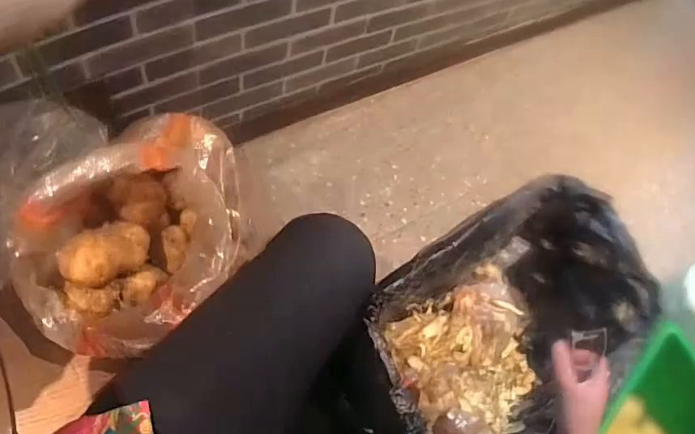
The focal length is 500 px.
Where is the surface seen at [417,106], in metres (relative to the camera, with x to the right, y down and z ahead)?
(0.192, -0.281, 1.276)

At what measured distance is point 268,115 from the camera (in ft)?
3.57

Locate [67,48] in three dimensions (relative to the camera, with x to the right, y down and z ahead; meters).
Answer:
(-0.424, -0.265, 0.651)

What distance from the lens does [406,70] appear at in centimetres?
126.0

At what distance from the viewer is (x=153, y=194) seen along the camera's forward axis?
65.1 centimetres

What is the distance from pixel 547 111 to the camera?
140.3 cm

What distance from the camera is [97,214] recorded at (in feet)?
2.04

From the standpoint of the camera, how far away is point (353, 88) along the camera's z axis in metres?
1.20

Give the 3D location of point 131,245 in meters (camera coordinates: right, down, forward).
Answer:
(-0.275, 0.039, 0.598)

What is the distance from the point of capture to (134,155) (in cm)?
53.1

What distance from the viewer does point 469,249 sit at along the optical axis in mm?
827

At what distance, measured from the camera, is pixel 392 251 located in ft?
3.63
